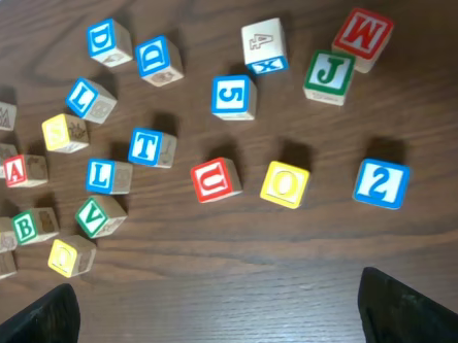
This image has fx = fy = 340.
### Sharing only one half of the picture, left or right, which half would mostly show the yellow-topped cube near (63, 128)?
left

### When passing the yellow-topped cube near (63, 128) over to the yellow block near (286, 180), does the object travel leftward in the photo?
no

